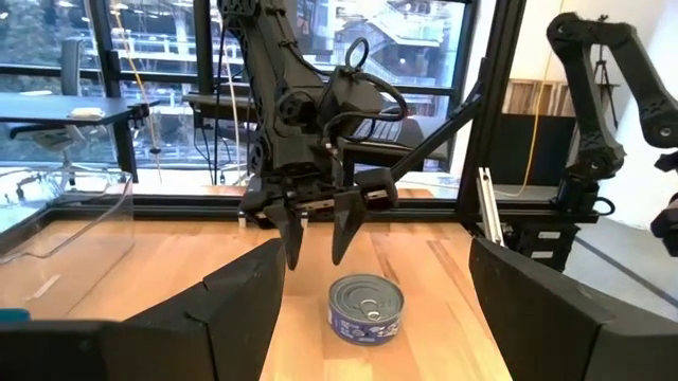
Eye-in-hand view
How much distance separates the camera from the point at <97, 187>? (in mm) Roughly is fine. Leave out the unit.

608

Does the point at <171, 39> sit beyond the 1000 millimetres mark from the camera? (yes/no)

yes

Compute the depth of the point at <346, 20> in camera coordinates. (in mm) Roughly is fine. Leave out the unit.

2783

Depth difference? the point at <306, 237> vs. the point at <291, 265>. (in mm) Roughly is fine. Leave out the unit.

148

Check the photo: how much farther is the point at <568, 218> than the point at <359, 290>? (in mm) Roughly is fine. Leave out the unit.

270

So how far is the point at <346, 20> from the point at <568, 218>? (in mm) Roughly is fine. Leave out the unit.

2594

